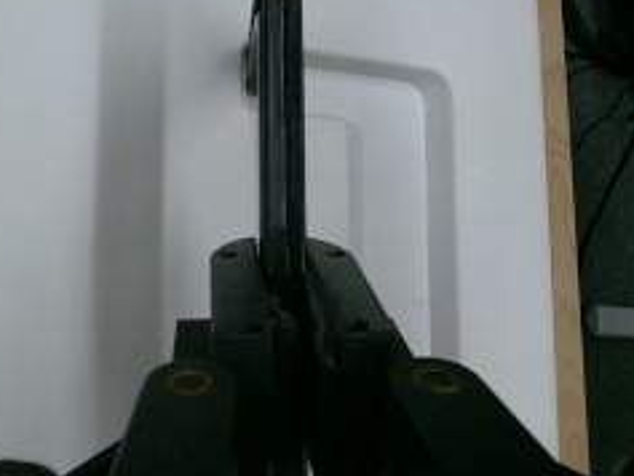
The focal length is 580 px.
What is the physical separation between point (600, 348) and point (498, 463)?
1.388 meters

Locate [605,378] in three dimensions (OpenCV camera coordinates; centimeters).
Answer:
(59.3, 29.4, 131.0)

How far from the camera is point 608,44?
141.1 centimetres

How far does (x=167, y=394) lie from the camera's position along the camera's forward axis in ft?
0.221

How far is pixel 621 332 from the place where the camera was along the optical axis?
131.5 centimetres

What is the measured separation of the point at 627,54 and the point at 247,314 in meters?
1.521

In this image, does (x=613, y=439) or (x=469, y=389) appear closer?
(x=469, y=389)

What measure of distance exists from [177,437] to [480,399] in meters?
0.036

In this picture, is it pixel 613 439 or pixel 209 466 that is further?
pixel 613 439

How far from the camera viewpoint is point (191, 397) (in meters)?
0.067

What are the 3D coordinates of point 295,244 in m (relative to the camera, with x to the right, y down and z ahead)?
(-0.004, 0.001, 0.096)

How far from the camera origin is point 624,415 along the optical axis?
52.22 inches

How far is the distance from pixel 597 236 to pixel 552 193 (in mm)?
1008

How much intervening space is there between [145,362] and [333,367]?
129 millimetres

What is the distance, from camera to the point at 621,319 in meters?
1.319

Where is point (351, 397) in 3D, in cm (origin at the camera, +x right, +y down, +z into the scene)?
(0.4, 2.1, 7.9)

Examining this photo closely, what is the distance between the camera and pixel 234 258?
104mm

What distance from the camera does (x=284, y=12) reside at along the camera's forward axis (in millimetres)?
97

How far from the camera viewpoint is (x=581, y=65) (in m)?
1.376
